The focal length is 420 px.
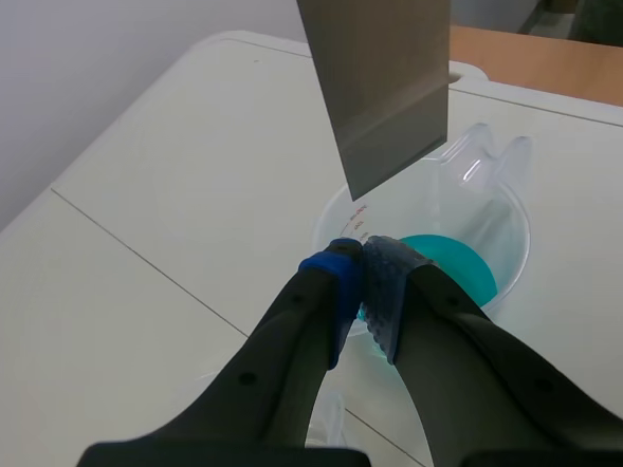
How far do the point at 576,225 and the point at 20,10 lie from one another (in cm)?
56.3

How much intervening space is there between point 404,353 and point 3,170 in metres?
0.551

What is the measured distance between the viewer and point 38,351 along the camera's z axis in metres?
0.338

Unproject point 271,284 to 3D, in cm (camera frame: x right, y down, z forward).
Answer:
(-2.9, 3.8, 30.5)

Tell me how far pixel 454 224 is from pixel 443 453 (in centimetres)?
18.5

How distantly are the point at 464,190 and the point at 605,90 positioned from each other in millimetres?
472

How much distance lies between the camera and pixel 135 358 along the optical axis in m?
0.307

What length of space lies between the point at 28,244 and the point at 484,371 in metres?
0.460

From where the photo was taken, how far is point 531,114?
1.031 feet

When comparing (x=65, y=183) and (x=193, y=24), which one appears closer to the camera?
(x=65, y=183)

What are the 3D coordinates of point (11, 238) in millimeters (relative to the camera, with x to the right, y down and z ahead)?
(-302, 5, 425)

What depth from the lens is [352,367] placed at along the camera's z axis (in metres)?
0.252

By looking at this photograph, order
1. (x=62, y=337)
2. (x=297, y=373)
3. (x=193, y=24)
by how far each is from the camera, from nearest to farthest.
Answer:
1. (x=297, y=373)
2. (x=62, y=337)
3. (x=193, y=24)

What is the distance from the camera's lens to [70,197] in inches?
16.97

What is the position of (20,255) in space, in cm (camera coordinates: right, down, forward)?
(-28.1, 2.1, 40.7)

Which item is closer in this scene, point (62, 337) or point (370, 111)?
point (370, 111)

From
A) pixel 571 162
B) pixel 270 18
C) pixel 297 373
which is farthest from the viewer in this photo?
pixel 270 18

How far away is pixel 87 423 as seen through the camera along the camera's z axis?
0.290 meters

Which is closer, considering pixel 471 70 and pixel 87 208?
pixel 471 70

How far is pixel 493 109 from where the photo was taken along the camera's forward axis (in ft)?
1.079

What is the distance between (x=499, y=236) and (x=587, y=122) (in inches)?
4.77

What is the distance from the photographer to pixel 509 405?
6.3 cm

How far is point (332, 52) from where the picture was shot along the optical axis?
0.369 feet
